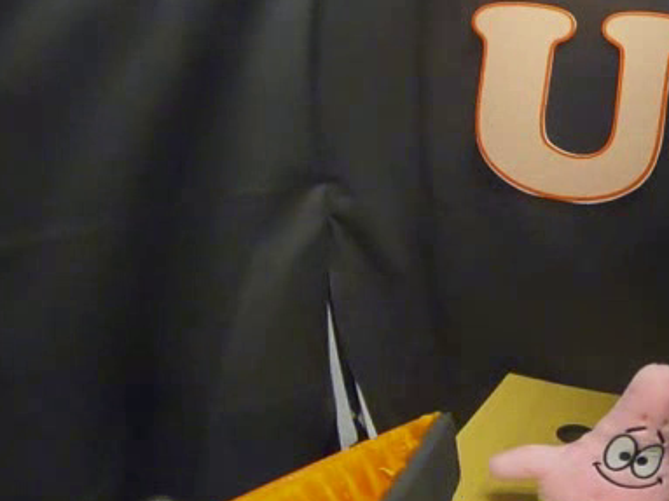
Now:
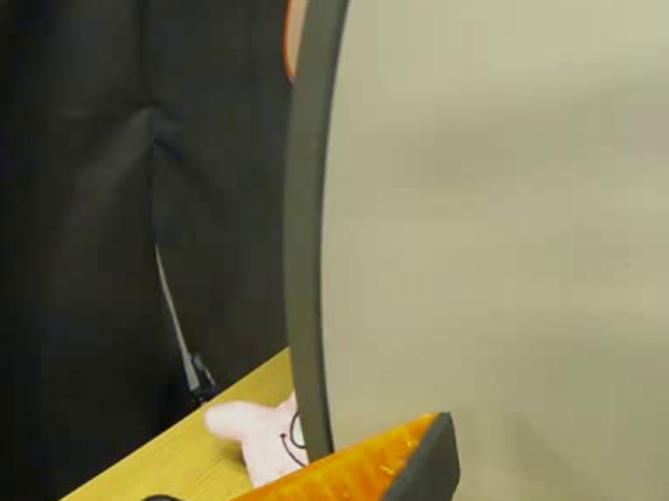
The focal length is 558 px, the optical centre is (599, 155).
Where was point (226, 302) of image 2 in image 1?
[392, 370]
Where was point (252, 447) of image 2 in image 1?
[555, 483]
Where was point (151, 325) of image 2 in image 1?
[318, 398]
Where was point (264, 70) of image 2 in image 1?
[440, 145]
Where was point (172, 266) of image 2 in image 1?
[341, 332]
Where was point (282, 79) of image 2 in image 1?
[469, 156]
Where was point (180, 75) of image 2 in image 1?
[355, 151]
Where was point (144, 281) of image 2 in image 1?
[311, 348]
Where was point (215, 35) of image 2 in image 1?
[391, 113]
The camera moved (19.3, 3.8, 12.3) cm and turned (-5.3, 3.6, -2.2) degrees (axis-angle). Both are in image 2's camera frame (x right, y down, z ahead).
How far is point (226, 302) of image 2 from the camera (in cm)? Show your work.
Same point in image 1: (392, 370)
Lens distortion: too large to triangulate
Depth by eye: about 73.0 cm
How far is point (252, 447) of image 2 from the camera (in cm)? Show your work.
Same point in image 1: (555, 483)
Lens distortion: too large to triangulate
Depth by eye: about 32.1 cm
